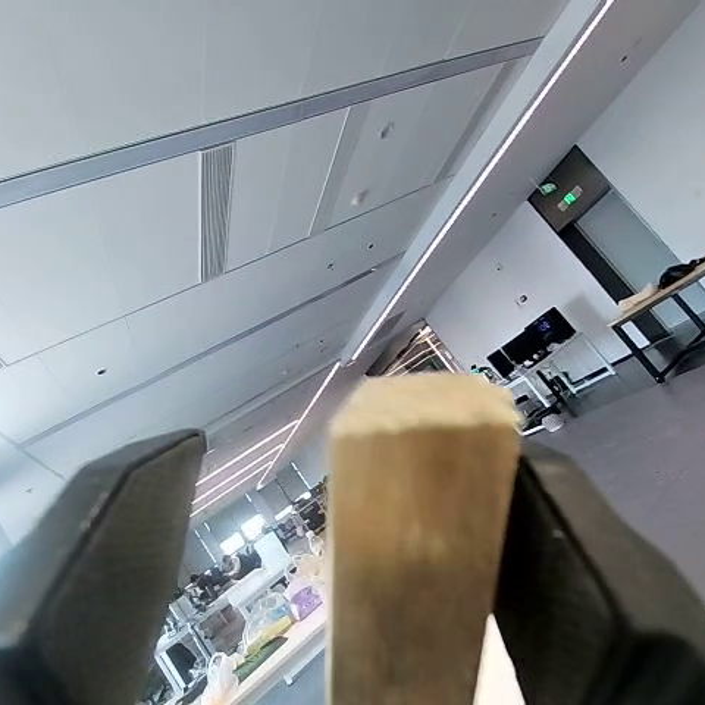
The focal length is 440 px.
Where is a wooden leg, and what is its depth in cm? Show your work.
Position in the image: (425, 444)
Endpoints: (330, 538), (502, 540)
Apparent span = √((502 − 330)² + (540 − 538)²) = 172 px
Actual span ≈ 2.7 cm
Distance from the camera = focal length × actual span / apparent span = 440 × 2.7 / 172 = 6.9 cm
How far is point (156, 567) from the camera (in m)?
0.081
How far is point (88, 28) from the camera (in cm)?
133.6
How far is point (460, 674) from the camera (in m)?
0.076
